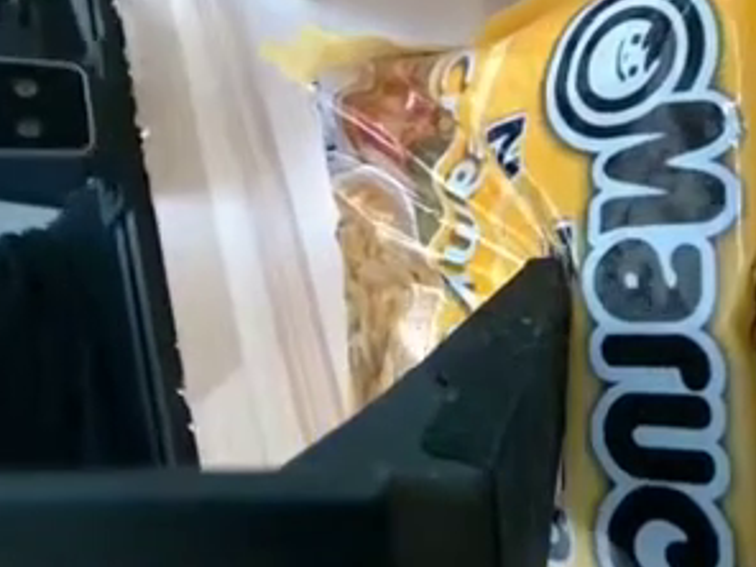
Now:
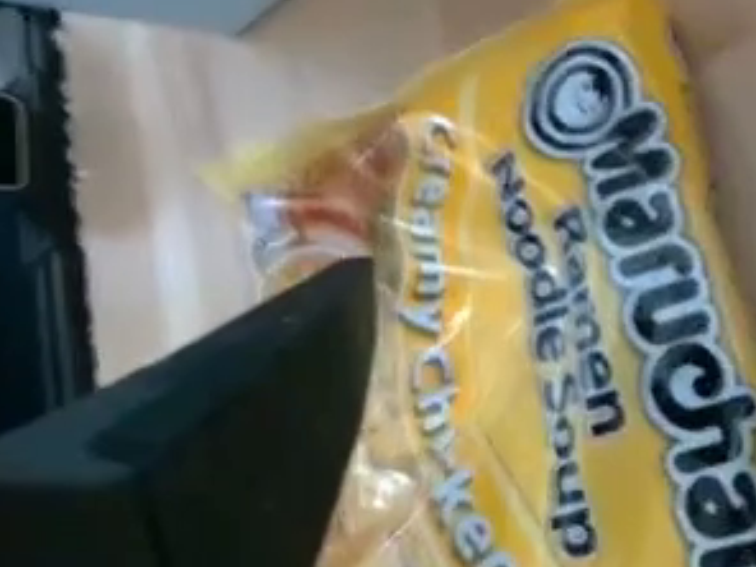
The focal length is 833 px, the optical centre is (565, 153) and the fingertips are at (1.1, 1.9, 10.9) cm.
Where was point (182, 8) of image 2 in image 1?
out of view
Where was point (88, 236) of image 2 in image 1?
[156, 198]
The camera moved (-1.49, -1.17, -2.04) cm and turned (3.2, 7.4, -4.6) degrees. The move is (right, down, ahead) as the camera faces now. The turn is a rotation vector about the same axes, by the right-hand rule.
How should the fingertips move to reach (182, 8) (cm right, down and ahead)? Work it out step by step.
Match in image 1: out of view, so can't triangulate
Depth ≈ 23.9 cm
Right of the camera = (x − centre x) × depth ÷ focal length = (182 − 565) × 23.9 ÷ 833 = -11.0 cm
Down from the camera = (y − centre y) × depth ÷ focal length = (8 − 153) × 23.9 ÷ 833 = -4.2 cm
From the fingertips = (right, down, depth) − fingertips = (-11.0, -4.2, 23.9) − (1.1, 1.9, 10.9) = (-12.1, -6.1, 13.0) cm
Between the fingers? no
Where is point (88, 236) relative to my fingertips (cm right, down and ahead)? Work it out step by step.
Match in image 1: (156, 198)
Lens distortion: small
With the camera's turn undone = (156, 198) rotated by (-3.2, -7.4, 4.6) degrees = (6, 210)
Shift in x = 6 − 88 = -82 px
Pixels from centre = 6 − 565 = -559 px
Depth = (focal length × move right − pixels from centre × move ahead) ÷ shift = (833 × (-1.49) − (-559) × (-2.04)) ÷ (-82) = (-1241.17 − 1140.36) ÷ (-82) = -2381.53 ÷ (-82) = 29.0 cm
Right of the camera ≈ -16.8 cm
Down from the camera ≈ 2.9 cm
From the fingertips = (right, down, depth) − fingertips = (-16.8, 2.9, 29.0) − (1.1, 1.9, 10.9) = (-17.9, 1.0, 18.1) cm
Between the fingers? no
